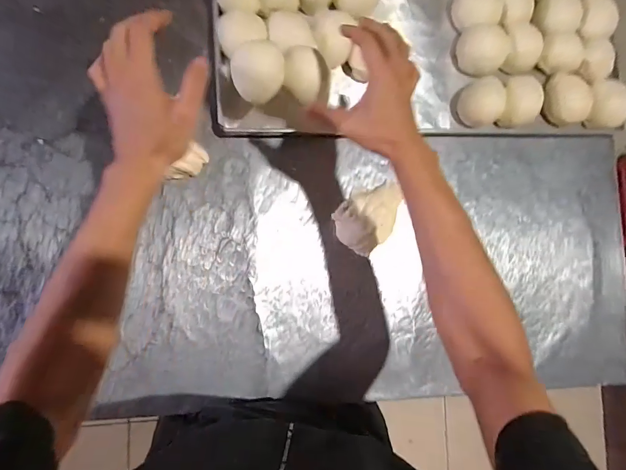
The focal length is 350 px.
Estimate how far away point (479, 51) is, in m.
0.573
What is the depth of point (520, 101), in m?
0.577
